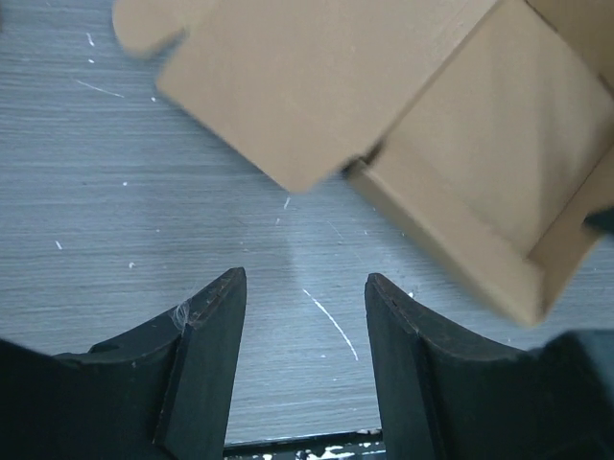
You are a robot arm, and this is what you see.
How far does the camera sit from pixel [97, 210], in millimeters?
296 millimeters, roughly.
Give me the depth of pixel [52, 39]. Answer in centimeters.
It's about 29.4 centimeters away.
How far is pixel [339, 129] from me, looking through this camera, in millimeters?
270 millimeters from the camera.
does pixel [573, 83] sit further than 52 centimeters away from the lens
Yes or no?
no
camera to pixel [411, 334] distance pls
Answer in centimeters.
Around 8.4 centimeters.
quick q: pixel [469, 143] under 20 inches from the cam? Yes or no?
yes
